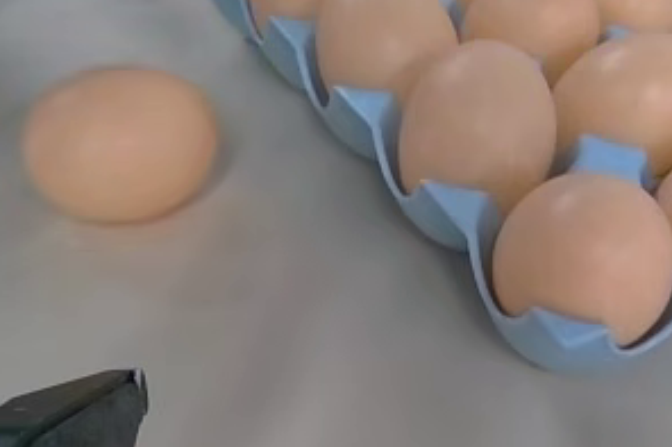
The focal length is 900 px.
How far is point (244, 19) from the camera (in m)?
0.30
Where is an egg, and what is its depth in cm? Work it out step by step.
Location: (116, 141)
Opposite edges: (21, 145), (219, 145)
Size in pixels = 219 - 21 = 198 px
Real size ~ 5.1 cm
Distance from the camera = focal length * real size / size in pixels = 900 * 5.1 / 198 = 23.2 cm
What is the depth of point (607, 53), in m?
0.24
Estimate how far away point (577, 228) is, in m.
0.19
